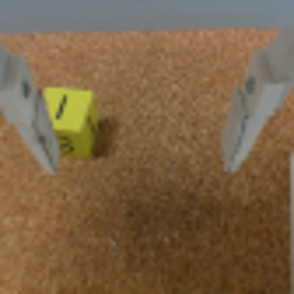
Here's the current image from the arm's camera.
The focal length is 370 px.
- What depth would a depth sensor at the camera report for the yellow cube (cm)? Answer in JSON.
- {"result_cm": 24.5}
